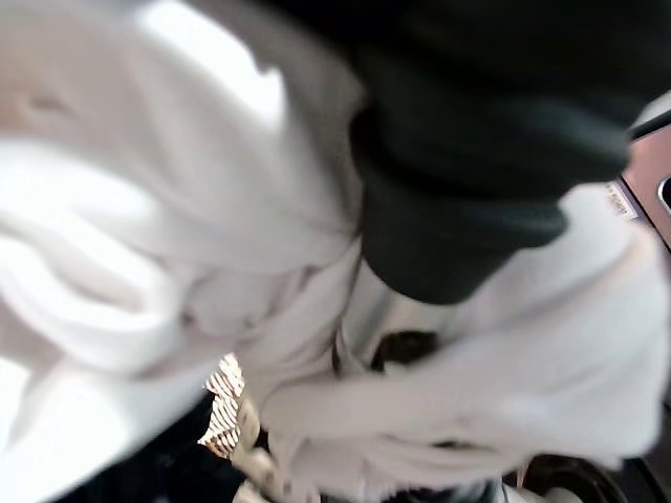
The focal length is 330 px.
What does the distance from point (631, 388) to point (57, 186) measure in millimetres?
142

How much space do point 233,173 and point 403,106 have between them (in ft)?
0.12

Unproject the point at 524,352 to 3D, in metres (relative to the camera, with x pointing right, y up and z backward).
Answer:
(0.042, -0.019, -0.076)

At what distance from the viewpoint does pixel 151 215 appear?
70mm

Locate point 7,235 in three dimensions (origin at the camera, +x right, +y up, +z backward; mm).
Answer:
(-73, 8, -71)

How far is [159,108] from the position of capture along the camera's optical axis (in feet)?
0.21

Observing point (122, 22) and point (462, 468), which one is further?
point (462, 468)

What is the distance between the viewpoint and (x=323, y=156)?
0.07 metres

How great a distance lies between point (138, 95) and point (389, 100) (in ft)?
0.16

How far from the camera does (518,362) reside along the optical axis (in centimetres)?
7.6

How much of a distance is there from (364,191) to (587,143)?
0.137 ft

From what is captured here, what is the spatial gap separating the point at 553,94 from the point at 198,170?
6.6 centimetres

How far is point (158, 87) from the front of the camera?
61mm

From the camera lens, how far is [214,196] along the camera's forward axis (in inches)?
2.77

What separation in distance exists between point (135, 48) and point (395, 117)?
0.05m

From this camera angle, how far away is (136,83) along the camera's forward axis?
2.42 inches

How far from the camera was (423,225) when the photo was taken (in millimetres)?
69

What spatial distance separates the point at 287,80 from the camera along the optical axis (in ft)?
0.21

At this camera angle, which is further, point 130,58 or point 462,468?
point 462,468

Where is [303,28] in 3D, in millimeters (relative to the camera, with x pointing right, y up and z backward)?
(-7, 45, -61)
